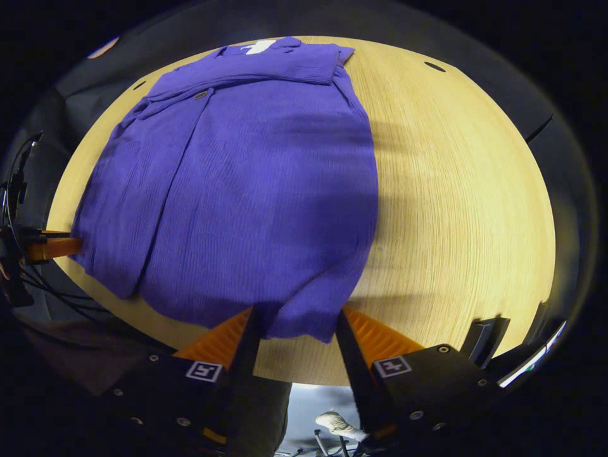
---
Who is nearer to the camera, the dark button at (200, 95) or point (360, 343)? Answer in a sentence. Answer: Checking the dark button at (200, 95) against point (360, 343), the one with less depth is point (360, 343).
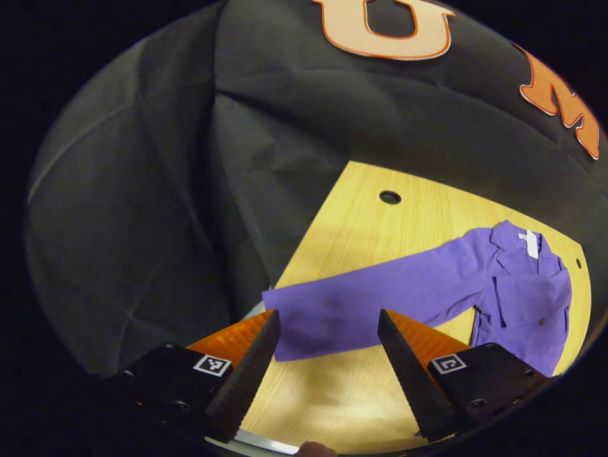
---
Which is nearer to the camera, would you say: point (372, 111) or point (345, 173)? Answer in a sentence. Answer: The nearer to the camera, of point (372, 111) and point (345, 173), is point (372, 111).
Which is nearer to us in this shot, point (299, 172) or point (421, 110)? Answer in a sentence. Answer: In this photo, of point (299, 172) and point (421, 110), the one closer to the camera is point (421, 110).
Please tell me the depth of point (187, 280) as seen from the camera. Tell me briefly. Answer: The range from the camera to point (187, 280) is 566 millimeters.
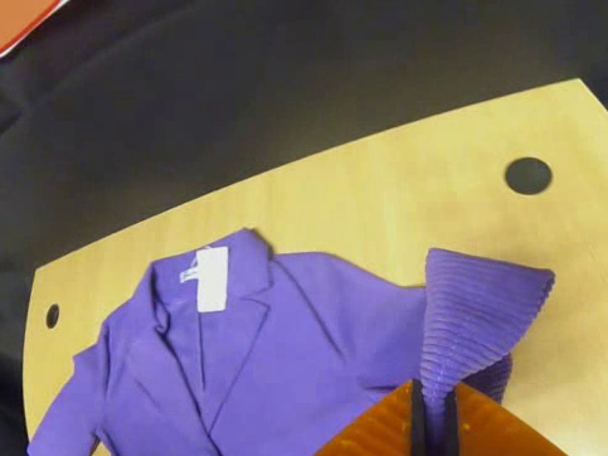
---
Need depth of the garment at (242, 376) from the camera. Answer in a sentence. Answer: From where the picture was taken, the garment at (242, 376) is about 423 millimeters away.
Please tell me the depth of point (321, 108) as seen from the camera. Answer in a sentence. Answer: The estimated depth of point (321, 108) from the camera is 459 millimeters.
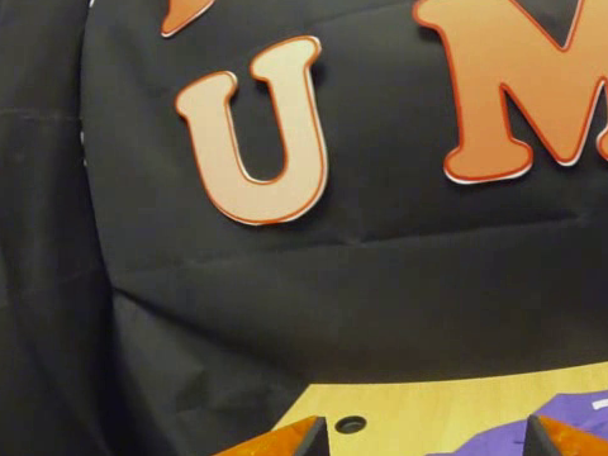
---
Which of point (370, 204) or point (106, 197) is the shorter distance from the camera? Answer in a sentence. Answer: In the comparison between point (370, 204) and point (106, 197), the closer to the camera is point (370, 204).
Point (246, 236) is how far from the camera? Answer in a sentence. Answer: Judging by eye, point (246, 236) is 796 millimeters from the camera.
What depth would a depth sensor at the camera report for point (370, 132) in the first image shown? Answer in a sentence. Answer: The image puts point (370, 132) in the first image shown at a depth of 159 millimeters.
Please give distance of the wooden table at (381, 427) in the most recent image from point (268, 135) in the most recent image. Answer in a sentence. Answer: In the real scene, the wooden table at (381, 427) in the most recent image and point (268, 135) in the most recent image are separated by 610 millimeters, point to point.
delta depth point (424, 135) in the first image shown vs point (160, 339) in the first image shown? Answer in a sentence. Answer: The front-to-back separation from point (160, 339) in the first image shown back to point (424, 135) in the first image shown is 36 millimeters.
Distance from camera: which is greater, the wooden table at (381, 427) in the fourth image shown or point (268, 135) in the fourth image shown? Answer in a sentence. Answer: In terms of distance to the camera, between the wooden table at (381, 427) in the fourth image shown and point (268, 135) in the fourth image shown the larger belongs to point (268, 135) in the fourth image shown.
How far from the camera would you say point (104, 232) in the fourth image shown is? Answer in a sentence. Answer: Relative to the camera, point (104, 232) in the fourth image shown sits at a depth of 958 millimeters.
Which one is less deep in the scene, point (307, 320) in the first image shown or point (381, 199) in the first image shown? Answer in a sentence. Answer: Between point (307, 320) in the first image shown and point (381, 199) in the first image shown, the one more in the foreground is point (307, 320) in the first image shown.
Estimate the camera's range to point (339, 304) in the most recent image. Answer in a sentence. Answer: Along the camera's viewing axis, point (339, 304) in the most recent image is 747 millimeters out.
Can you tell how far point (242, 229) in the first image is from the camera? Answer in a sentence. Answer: The distance from the camera to point (242, 229) in the first image comes out to 142 millimeters.
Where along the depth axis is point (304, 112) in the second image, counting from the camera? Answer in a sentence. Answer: Along the camera's viewing axis, point (304, 112) in the second image is 523 millimeters out.
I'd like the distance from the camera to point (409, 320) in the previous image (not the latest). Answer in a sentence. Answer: The image puts point (409, 320) in the previous image (not the latest) at a depth of 379 millimeters.
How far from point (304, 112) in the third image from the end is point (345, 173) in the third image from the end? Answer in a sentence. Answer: Going straight from point (345, 173) in the third image from the end to point (304, 112) in the third image from the end covers 256 millimeters.
